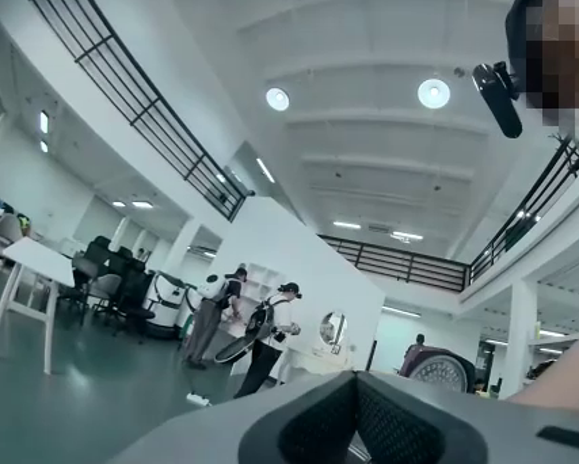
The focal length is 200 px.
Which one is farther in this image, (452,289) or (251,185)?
(251,185)

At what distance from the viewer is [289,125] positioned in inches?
251.48

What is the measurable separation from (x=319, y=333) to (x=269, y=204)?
10.369ft

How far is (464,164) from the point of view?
14.021 ft

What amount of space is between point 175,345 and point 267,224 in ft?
9.698

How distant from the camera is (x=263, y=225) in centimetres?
468.7

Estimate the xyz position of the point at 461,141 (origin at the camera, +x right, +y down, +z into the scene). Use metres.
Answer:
(4.068, -2.528, 3.901)

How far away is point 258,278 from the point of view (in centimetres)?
391.7

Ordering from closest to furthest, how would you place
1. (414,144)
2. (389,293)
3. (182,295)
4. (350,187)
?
(182,295)
(389,293)
(414,144)
(350,187)

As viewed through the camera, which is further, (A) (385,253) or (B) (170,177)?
(A) (385,253)

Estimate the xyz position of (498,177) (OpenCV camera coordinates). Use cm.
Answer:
(443.4, -150.9, 307.9)

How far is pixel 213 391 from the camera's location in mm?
2077

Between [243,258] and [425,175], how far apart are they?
5489 millimetres

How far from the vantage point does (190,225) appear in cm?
451.6

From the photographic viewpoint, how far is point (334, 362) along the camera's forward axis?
8.911ft

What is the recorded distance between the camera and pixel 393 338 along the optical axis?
4.457 metres

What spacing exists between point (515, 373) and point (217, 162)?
6615 mm

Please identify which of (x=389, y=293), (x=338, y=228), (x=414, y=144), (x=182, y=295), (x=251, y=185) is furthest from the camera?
(x=338, y=228)

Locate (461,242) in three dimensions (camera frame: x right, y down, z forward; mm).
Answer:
(5389, 114, 5056)

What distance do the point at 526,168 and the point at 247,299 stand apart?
23.549 feet

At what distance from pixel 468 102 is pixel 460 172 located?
2078mm

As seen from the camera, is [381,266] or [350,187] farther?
[350,187]

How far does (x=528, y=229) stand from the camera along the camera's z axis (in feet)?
5.911
